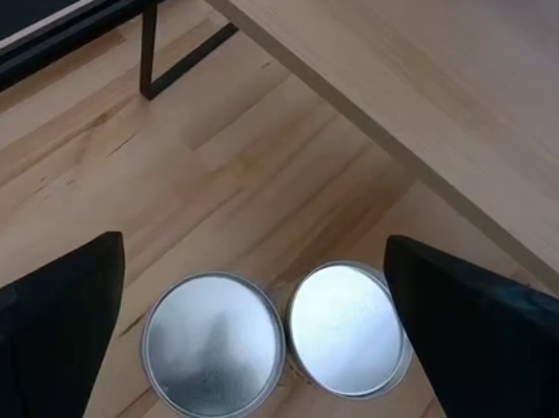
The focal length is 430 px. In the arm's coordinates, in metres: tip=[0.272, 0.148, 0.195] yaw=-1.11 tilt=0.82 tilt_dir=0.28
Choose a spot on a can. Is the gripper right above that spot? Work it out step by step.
Can: at (212, 343)
Spot straight below the gripper: (204, 322)
Offset right in the image ≈ 0.004 m
Offset up in the image ≈ -0.009 m
Image right, in the arm's axes = (cos(yaw), sin(yaw)) = (cos(-1.11), sin(-1.11)) = (0.445, -0.896)
Image up, in the arm's axes = (-sin(yaw), cos(yaw)) = (0.896, 0.445)
Move = offset right × image right + offset up × image up = 0.004 × (0.445, -0.896) + (-0.009) × (0.896, 0.445) = (-0.006, -0.008) m
Goal = tip + move = (0.272, 0.148) + (-0.006, -0.008) = (0.266, 0.140) m
Distance to move = √((-0.006)² + (-0.008)²) = 0.010 m
Lined up (within 0.02 m)? 0.010 < 0.02, so yes
